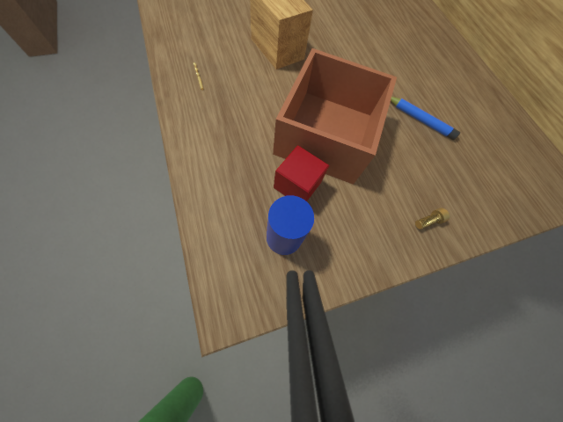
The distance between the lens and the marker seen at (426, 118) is 0.370m.
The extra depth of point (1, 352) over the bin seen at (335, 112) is 0.425m.
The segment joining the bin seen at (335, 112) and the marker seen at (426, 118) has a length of 0.138m.
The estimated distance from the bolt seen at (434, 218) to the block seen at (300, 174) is 0.179m.
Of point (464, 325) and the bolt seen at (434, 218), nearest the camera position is the bolt seen at (434, 218).
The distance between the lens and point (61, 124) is 1.135m.
